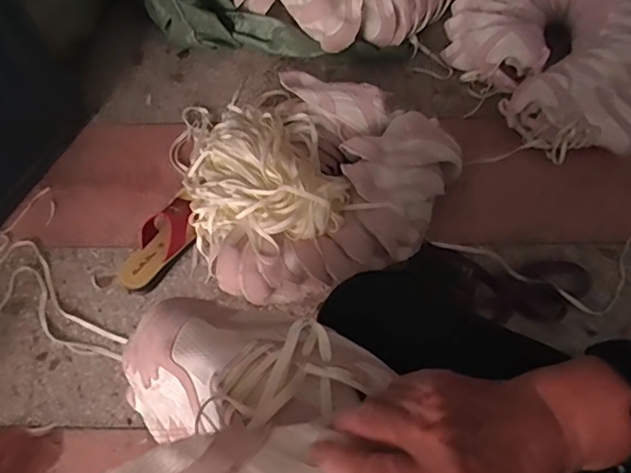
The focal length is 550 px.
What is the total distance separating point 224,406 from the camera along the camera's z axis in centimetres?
40.6

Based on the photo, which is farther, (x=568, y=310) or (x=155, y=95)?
(x=155, y=95)

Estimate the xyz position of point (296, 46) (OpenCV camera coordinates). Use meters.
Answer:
(-0.044, -0.437, 1.254)

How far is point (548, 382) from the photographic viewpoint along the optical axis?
302 millimetres

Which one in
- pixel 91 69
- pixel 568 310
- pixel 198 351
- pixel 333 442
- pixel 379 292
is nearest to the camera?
pixel 333 442

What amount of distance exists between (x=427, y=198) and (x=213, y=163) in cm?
39.2

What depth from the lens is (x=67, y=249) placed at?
1050 millimetres

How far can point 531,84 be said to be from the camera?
43.21 inches

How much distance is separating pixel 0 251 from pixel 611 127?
118.2 cm

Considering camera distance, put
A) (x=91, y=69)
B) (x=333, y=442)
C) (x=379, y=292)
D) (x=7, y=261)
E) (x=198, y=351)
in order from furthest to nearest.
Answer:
1. (x=91, y=69)
2. (x=7, y=261)
3. (x=379, y=292)
4. (x=198, y=351)
5. (x=333, y=442)

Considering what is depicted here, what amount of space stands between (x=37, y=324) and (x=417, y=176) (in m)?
0.713

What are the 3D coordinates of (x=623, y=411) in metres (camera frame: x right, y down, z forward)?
(0.158, 0.090, 0.281)

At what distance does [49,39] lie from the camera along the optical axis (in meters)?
1.112

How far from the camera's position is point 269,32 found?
126.3 cm

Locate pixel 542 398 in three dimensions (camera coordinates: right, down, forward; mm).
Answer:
(124, 89, 298)

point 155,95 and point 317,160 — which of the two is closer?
point 317,160

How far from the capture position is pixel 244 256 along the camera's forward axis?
829mm

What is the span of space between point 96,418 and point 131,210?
0.404 metres

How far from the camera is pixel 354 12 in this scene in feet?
3.867

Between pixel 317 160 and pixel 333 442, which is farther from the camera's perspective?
pixel 317 160

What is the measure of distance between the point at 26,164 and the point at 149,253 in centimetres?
31.7

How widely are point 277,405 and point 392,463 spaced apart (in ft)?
0.426

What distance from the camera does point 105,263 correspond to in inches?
40.31
